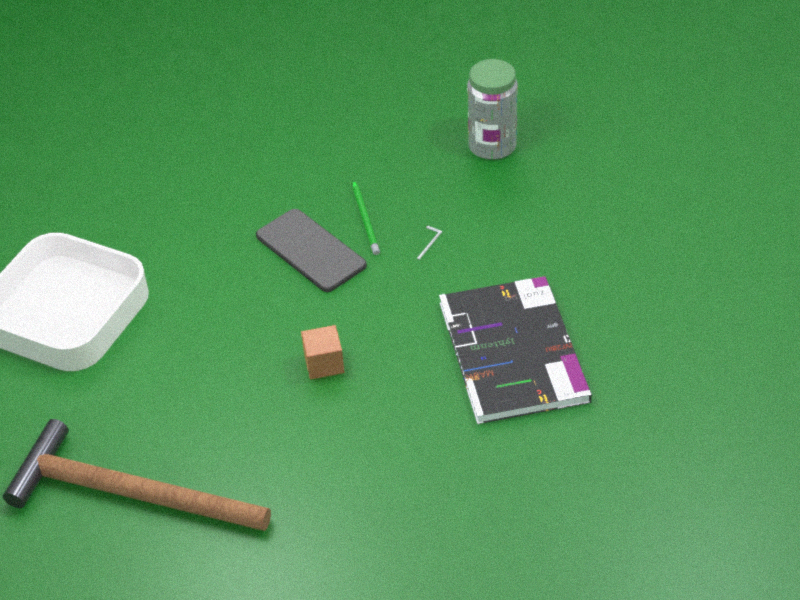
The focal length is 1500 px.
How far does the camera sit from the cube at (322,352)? 177 cm
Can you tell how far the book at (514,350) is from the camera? 179 cm
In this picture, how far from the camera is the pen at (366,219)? 197 cm
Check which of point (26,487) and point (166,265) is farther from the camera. point (166,265)
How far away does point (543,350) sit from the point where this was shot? 179 cm
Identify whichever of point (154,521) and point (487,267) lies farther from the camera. point (487,267)
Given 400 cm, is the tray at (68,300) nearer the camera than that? yes
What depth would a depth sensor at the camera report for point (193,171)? 207 cm
